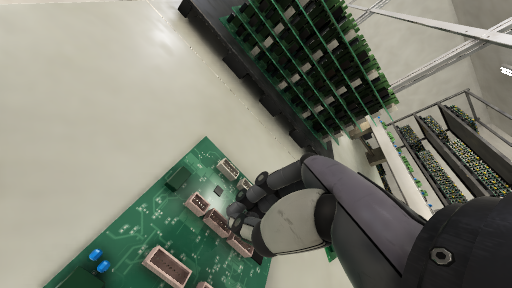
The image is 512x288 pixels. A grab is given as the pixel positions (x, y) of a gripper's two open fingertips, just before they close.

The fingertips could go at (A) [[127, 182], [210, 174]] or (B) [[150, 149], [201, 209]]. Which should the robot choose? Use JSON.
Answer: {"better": "A", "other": "blocked"}

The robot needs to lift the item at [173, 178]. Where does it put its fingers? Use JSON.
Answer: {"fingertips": [[133, 193], [207, 171]]}

